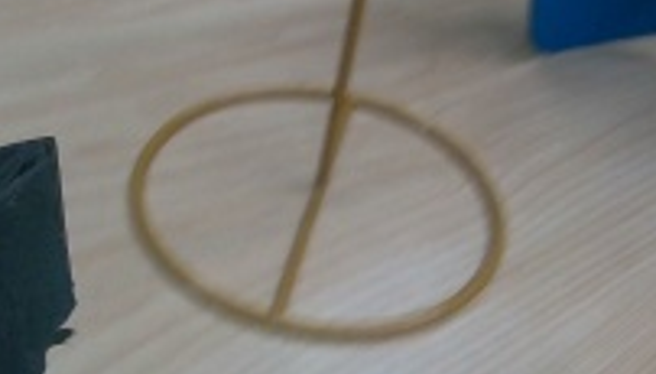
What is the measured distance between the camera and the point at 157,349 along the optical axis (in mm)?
237

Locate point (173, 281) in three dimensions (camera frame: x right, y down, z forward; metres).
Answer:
(-0.057, 0.034, 0.261)

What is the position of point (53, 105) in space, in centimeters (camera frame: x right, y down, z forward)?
(-13.2, -3.9, 33.5)

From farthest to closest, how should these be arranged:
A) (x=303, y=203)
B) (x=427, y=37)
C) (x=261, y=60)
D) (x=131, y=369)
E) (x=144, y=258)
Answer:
(x=427, y=37) → (x=261, y=60) → (x=303, y=203) → (x=144, y=258) → (x=131, y=369)

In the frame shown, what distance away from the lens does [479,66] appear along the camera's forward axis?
16.64 inches

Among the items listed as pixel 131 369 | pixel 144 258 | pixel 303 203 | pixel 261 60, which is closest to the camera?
pixel 131 369

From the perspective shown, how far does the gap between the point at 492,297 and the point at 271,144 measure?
0.12 metres

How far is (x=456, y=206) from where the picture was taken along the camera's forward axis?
31.7 centimetres

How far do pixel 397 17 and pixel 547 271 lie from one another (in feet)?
0.75

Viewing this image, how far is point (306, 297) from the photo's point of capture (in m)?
0.26

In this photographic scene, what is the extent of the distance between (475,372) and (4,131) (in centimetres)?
22.5

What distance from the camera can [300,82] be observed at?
0.38 metres

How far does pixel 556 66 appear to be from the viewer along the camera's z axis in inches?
17.21

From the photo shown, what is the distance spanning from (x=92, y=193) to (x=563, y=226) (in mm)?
205

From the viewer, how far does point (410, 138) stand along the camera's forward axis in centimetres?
35.3

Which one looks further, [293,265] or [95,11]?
[95,11]

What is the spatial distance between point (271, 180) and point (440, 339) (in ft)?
0.34

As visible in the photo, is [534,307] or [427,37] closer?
[534,307]

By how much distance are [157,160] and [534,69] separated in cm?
24.2

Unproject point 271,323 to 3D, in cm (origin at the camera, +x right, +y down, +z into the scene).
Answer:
(-2.0, 4.8, 25.0)

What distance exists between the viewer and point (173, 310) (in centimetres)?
25.0

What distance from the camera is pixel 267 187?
1.015ft

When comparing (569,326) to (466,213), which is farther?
(466,213)
